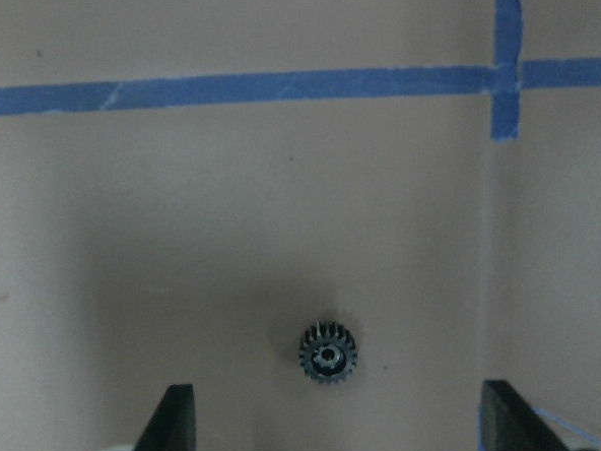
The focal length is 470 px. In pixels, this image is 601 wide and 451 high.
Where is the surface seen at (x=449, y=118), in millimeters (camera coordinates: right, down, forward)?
(53, -38, 168)

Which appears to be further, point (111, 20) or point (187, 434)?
point (111, 20)

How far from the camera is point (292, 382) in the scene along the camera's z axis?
7.37 inches

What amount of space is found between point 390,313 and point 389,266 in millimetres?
19

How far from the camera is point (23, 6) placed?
162 mm

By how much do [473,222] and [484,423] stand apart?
0.227ft

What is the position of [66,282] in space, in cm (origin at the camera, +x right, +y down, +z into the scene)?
(-9.0, 2.2, 18.0)

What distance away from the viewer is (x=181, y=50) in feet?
0.538

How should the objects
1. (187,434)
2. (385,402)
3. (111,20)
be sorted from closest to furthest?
(187,434), (111,20), (385,402)

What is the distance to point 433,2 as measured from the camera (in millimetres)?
161

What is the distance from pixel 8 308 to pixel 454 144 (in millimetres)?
180

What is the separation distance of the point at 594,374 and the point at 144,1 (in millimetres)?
219

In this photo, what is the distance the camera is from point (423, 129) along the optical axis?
0.168 m

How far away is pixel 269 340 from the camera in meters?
0.184

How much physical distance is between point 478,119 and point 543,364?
0.325 ft

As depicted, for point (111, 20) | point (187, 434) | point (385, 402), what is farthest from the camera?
point (385, 402)

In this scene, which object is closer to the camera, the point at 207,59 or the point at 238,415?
the point at 207,59

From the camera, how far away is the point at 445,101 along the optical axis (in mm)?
167

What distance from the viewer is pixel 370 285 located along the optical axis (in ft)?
0.589

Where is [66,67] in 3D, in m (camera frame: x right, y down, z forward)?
(-0.083, -0.056, 0.165)

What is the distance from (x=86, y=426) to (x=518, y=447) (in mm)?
162

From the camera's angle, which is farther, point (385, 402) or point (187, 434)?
point (385, 402)

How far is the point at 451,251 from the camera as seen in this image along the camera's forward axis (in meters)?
0.177
